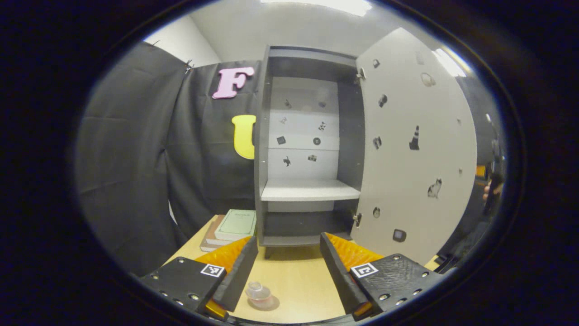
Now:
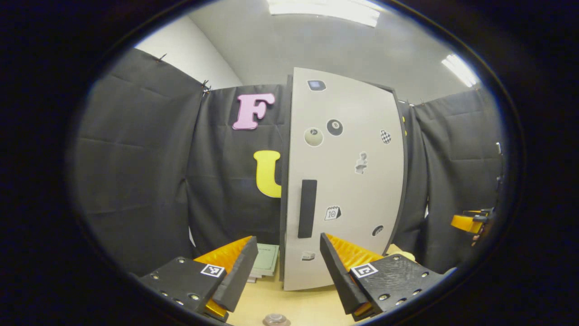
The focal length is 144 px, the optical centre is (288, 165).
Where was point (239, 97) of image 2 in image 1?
[220, 71]
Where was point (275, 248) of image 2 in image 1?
[254, 213]
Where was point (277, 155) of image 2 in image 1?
[254, 118]
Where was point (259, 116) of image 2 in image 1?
[239, 86]
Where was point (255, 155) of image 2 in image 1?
[233, 119]
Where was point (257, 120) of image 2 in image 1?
[236, 89]
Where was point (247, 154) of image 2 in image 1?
[226, 120]
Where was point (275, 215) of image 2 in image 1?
[251, 177]
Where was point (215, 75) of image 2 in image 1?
[197, 55]
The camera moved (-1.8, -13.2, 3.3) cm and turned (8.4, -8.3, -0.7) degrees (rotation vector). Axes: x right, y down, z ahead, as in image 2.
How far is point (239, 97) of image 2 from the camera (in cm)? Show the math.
In image 1: (220, 71)
Lens distortion: too large to triangulate
Depth by eye: about 99.0 cm
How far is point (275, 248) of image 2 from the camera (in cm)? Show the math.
In image 1: (254, 213)
Lens distortion: too large to triangulate
Depth by eye: about 69.8 cm
